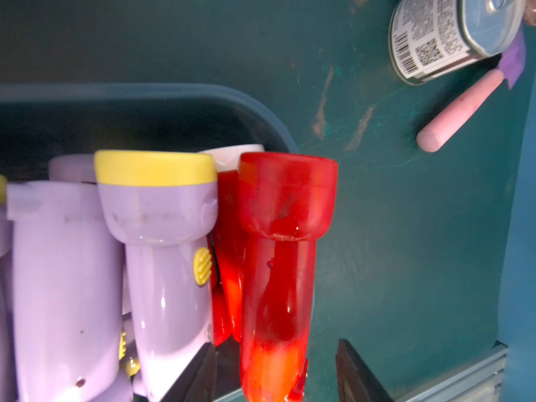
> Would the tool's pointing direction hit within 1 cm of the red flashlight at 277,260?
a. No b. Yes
a
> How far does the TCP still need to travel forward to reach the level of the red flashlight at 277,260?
1.7 cm
